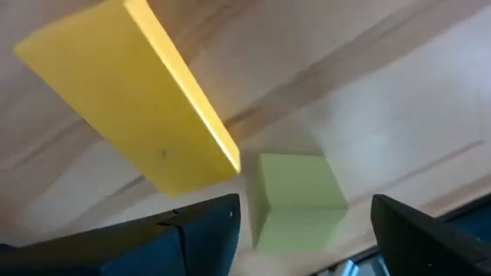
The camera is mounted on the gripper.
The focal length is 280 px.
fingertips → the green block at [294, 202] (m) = 0.018
